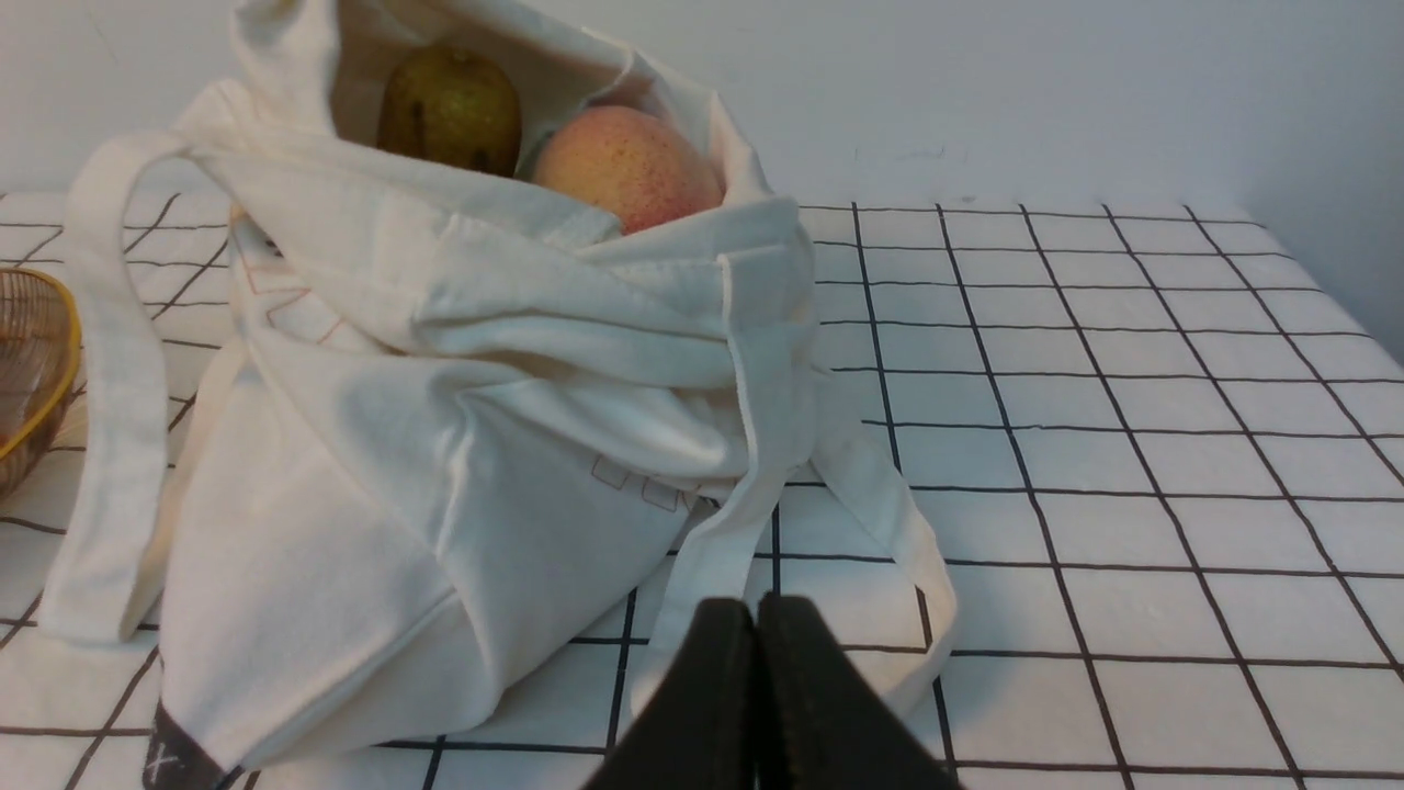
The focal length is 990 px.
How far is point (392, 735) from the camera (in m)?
0.251
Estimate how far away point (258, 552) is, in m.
0.230
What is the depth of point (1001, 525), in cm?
35.5
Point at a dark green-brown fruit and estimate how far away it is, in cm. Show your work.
Pixel: (450, 106)
Endpoints: (384, 90), (521, 120)
Size in pixels = sqrt((521 - 384)^2 + (120 - 90)^2) = 140 px
Actual size ≈ 4.6 cm
Depth = focal length * actual size / size in pixels = 990 * 4.6 / 140 = 32.5 cm
